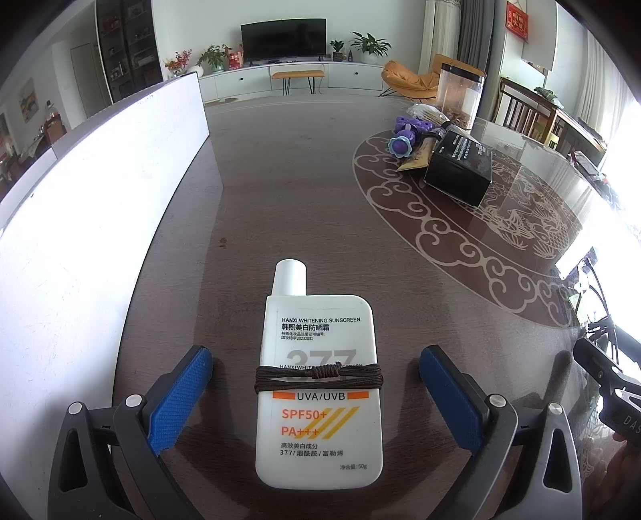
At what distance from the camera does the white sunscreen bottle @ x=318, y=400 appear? It's about 83 mm away.
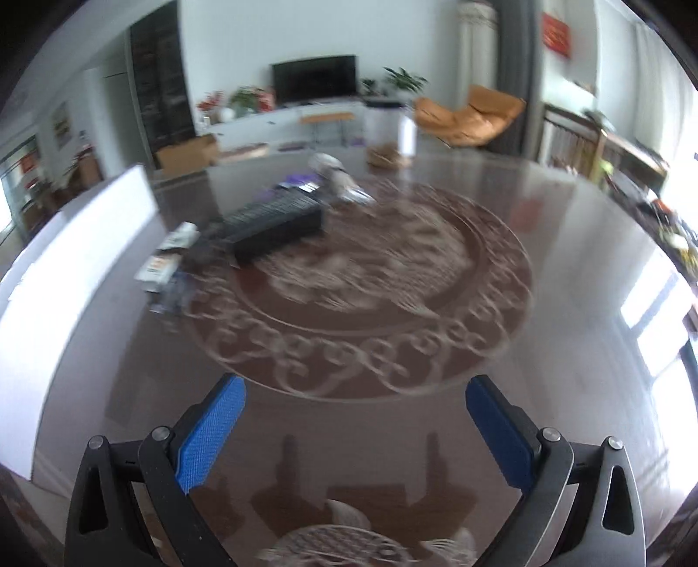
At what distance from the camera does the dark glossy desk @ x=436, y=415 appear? It's about 142 mm away.
